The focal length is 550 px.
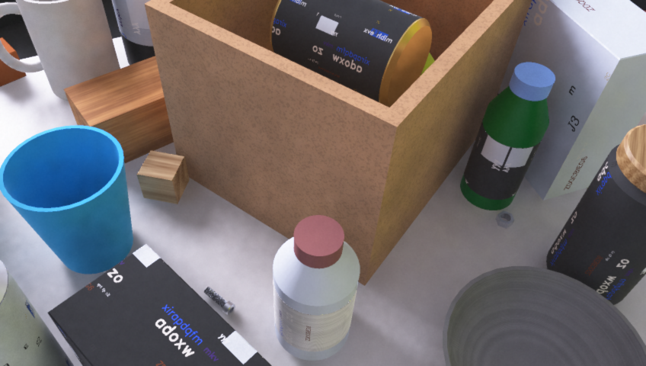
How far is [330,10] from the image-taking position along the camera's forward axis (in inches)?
16.15

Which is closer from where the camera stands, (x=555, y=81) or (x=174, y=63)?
(x=174, y=63)

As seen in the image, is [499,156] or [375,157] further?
[499,156]

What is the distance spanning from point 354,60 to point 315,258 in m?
0.159

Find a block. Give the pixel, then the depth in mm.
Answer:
[163, 177], 460 mm

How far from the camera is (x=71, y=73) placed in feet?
1.756

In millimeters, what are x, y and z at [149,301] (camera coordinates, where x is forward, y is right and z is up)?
(330, -103, -71)

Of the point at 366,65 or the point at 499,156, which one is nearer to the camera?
the point at 366,65

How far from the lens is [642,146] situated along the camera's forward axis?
13.84 inches

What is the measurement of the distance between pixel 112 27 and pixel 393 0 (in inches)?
54.12

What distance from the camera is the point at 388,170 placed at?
0.336 meters

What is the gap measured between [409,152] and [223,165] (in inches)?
6.51

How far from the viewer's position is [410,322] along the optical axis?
0.418 m

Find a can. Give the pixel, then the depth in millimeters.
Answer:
[354,43], 401 millimeters

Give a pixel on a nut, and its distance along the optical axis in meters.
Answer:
(506,216), 0.487 meters

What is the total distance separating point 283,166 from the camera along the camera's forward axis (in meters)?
0.401

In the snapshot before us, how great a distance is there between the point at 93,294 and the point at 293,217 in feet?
0.527

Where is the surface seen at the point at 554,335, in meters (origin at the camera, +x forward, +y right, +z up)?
(0.409, 0.171, -0.113)

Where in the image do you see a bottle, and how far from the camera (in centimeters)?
(315,289), 33.3 centimeters

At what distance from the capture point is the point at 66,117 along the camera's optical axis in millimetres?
546

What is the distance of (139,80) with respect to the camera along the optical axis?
0.503m
